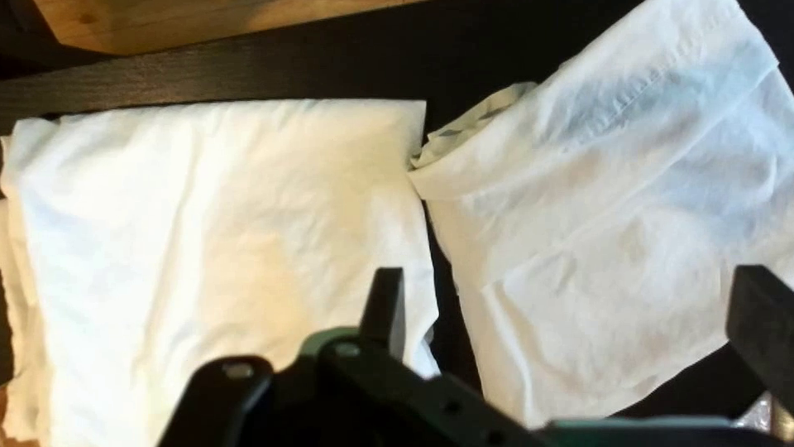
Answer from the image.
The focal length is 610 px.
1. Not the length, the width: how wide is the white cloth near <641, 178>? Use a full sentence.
The white cloth near <641, 178> has a width of 0.257 m.
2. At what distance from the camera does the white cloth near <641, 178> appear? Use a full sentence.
Measured from the camera, the white cloth near <641, 178> is 0.368 m away.
